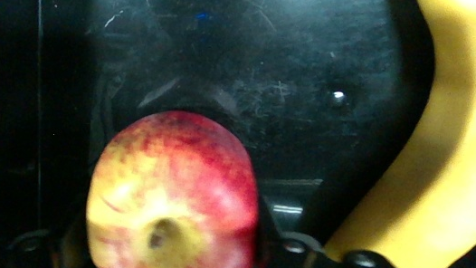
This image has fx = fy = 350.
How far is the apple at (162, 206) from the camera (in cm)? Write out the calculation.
Real size ≈ 6.0 cm
Opposite edges: (87, 206), (257, 206)
Apparent size = 257 - 87 = 170 px
Distance = focal length × real size / apparent size = 350 × 6.0 / 170 = 12.4 cm
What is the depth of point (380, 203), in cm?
16.2
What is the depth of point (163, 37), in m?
0.168
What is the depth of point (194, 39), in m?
0.168
